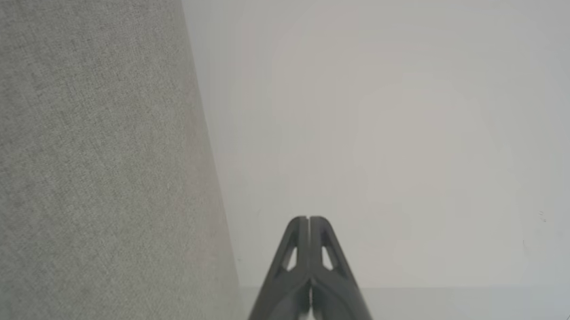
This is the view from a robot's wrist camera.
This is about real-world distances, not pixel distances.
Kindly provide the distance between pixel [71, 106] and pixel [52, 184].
44 millimeters
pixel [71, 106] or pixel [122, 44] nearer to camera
pixel [71, 106]
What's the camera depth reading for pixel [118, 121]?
232 millimeters
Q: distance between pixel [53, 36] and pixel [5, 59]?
32 millimeters
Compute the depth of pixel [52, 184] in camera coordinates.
176 millimeters
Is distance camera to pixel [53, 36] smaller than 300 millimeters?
yes
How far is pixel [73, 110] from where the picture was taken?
192 millimeters
